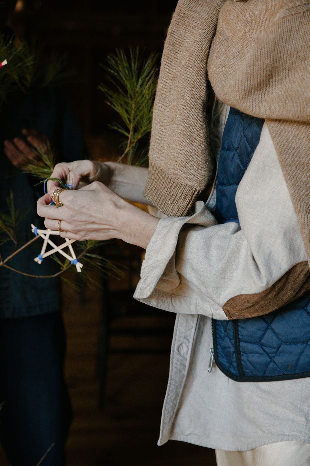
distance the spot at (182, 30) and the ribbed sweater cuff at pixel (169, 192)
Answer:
242 mm
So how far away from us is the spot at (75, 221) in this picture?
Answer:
954 mm
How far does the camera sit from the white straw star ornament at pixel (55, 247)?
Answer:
1020 mm
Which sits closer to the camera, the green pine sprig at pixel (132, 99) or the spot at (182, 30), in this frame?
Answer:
The spot at (182, 30)
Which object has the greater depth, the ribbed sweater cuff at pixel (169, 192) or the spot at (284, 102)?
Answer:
The ribbed sweater cuff at pixel (169, 192)
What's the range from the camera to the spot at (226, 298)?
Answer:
907 mm
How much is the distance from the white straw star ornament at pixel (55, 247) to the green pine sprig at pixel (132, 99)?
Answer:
333 mm
